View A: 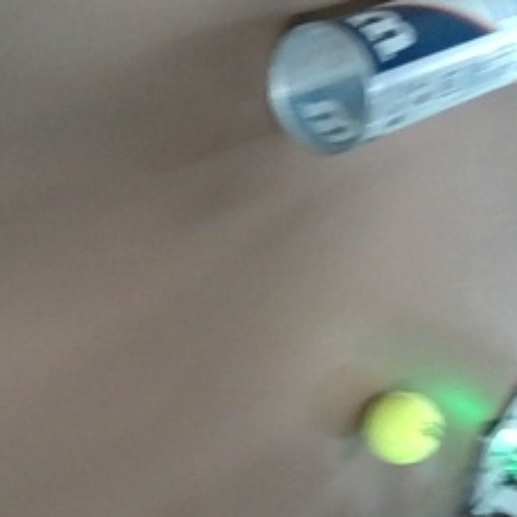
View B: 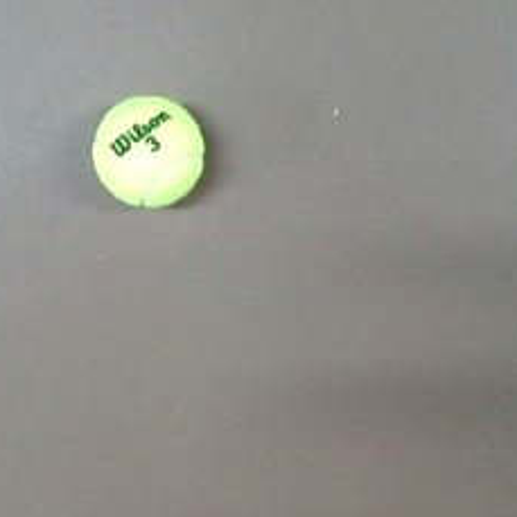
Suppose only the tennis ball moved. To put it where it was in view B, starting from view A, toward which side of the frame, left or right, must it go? left
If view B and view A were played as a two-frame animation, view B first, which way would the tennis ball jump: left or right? right
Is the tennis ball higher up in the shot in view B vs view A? yes
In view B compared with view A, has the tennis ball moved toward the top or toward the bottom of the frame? toward the top
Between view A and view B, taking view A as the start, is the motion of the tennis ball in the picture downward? no
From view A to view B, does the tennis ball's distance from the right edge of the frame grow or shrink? grow
